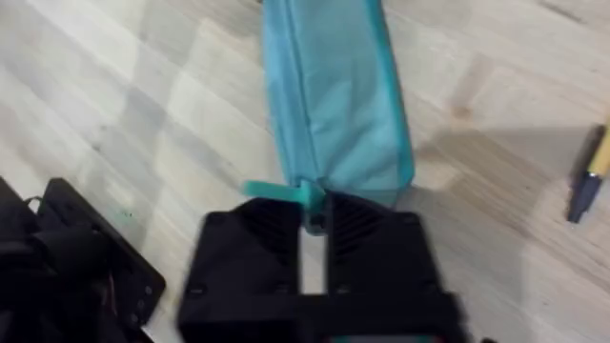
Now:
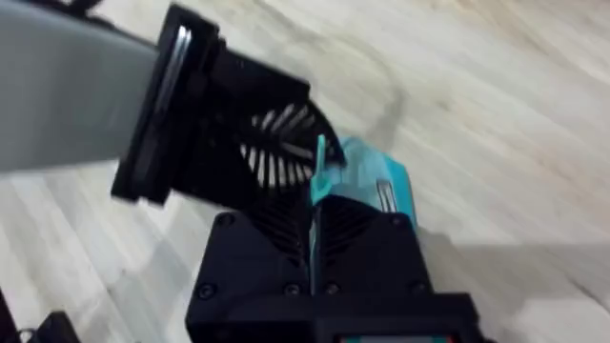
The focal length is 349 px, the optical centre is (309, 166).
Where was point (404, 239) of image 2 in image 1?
on the gripper
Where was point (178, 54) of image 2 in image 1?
out of view
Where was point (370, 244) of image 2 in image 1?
on the gripper
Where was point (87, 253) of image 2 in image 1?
[66, 122]
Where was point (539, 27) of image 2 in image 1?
out of view
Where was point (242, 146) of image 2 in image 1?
out of view
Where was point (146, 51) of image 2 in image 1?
out of view
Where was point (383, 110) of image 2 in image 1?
out of view
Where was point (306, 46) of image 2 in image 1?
out of view
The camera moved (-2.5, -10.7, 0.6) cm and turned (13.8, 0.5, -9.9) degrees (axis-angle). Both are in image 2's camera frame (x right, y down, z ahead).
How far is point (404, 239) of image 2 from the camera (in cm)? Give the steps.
Match in image 1: it moves with the camera, so can't triangulate
Depth by eye: about 13.4 cm
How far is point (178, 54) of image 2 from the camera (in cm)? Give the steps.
Match in image 1: out of view, so can't triangulate
Depth by eye: about 15.8 cm
